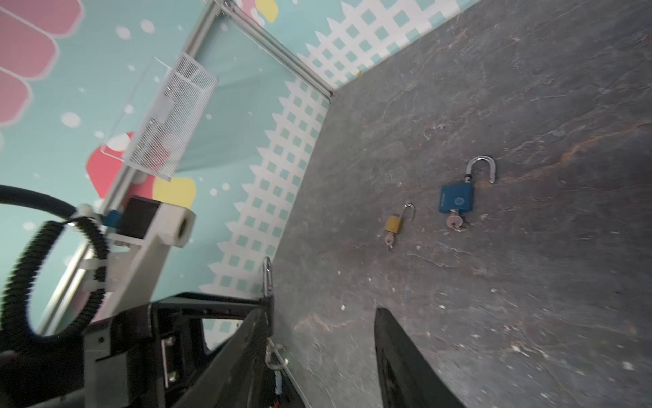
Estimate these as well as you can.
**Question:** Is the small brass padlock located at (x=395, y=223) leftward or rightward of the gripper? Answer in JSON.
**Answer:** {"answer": "right"}

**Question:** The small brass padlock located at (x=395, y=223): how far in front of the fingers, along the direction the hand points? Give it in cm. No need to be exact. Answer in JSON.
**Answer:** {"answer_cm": 24}

